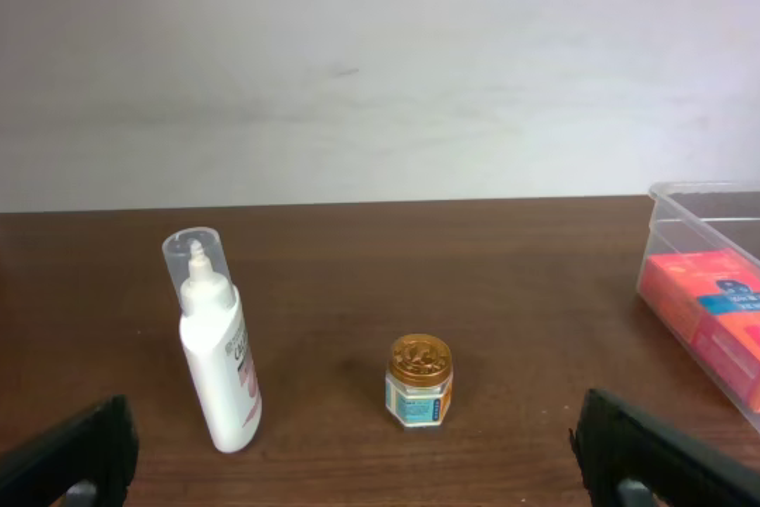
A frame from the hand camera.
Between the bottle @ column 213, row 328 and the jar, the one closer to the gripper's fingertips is the bottle.
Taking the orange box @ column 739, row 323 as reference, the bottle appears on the left side in the photo.
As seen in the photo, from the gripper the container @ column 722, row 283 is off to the right.
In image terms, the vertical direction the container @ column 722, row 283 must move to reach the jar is down.
